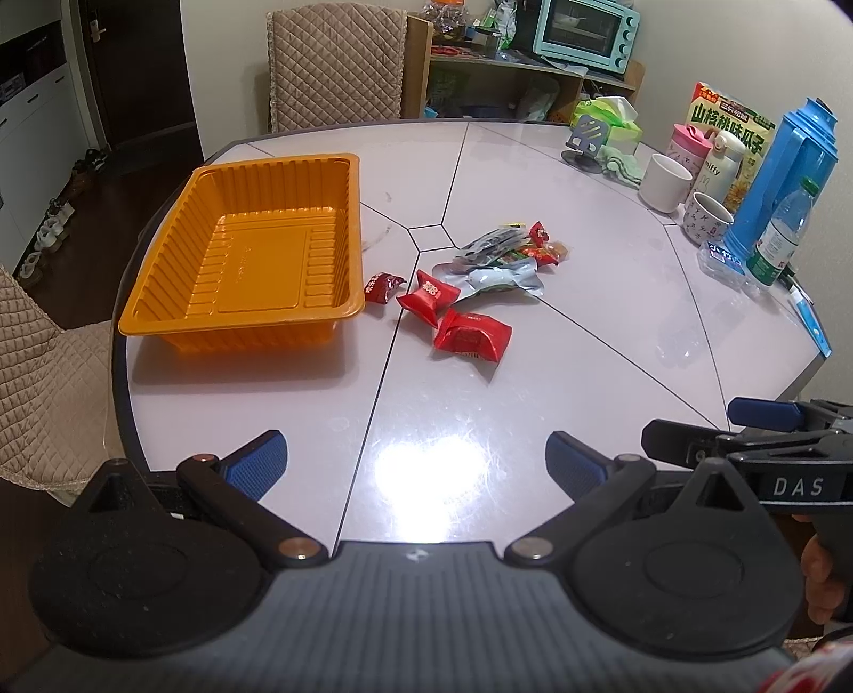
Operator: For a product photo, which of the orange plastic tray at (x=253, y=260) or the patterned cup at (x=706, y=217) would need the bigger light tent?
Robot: the orange plastic tray
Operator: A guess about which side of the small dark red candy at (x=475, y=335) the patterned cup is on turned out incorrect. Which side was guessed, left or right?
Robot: left
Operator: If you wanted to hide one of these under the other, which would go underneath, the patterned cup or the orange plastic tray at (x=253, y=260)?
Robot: the patterned cup
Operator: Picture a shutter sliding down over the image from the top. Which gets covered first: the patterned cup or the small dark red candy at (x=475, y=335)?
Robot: the patterned cup
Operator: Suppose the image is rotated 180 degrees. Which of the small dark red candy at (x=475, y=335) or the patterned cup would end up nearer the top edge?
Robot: the small dark red candy
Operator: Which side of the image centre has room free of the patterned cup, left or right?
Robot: left
